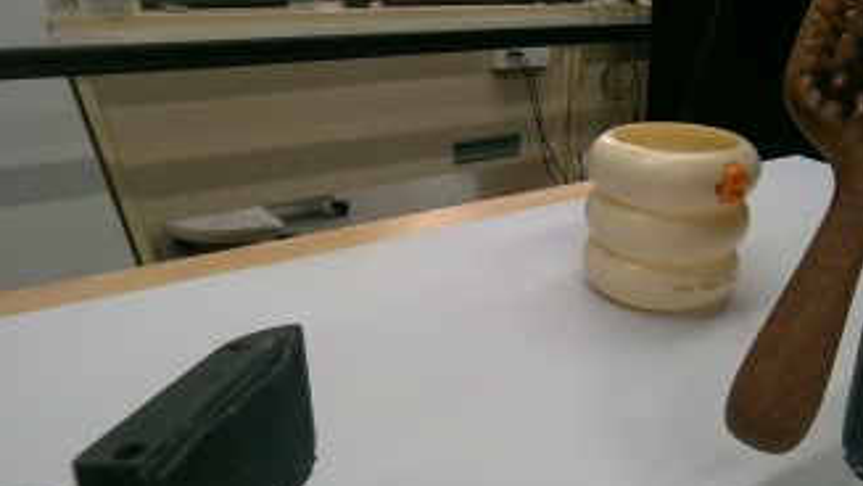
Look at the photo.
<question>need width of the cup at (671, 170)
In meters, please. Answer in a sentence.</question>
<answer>To fit around the cup at (671, 170), the fingers should spread 0.094 m.</answer>
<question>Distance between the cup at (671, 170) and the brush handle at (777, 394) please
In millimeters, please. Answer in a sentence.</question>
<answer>The brush handle at (777, 394) lies at a distance from the cup at (671, 170) of about 152 mm.</answer>
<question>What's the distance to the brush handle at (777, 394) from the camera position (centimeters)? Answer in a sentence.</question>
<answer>The distance from the camera to the brush handle at (777, 394) is 19.9 cm.</answer>
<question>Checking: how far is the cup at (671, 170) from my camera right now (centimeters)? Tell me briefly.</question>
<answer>The depth of the cup at (671, 170) is 30.8 cm.</answer>
